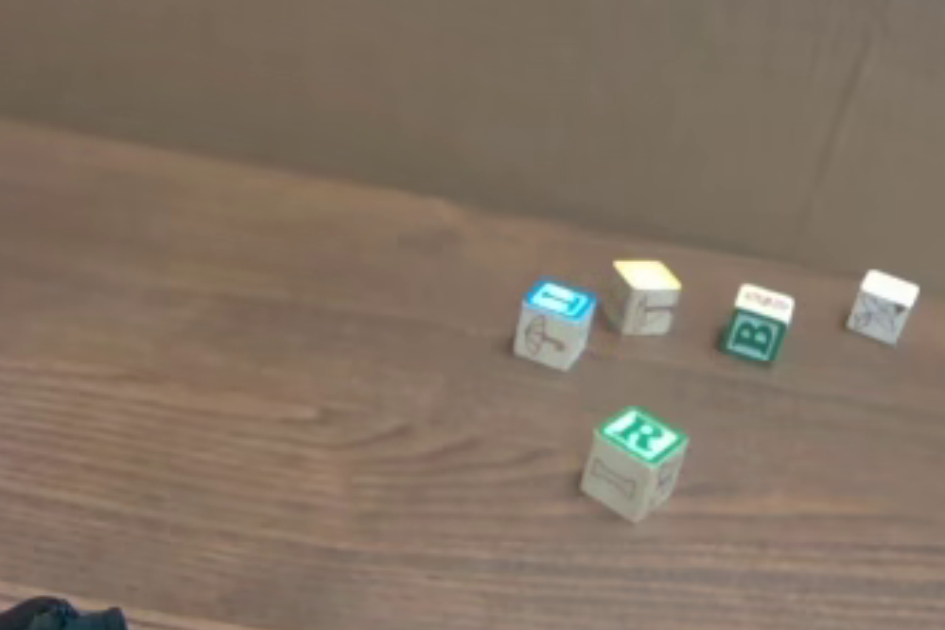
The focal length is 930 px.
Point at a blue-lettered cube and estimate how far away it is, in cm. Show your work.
Position in the image: (554, 307)
Edges: (544, 365), (564, 285)
Apparent size = sqrt((564 - 544)**2 + (365 - 285)**2) = 82 px
True size ~ 4.1 cm
Depth = focal length * true size / apparent size = 930 * 4.1 / 82 = 46.5 cm
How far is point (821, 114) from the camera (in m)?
0.576
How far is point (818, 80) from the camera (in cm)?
56.5
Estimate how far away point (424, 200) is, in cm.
61.1
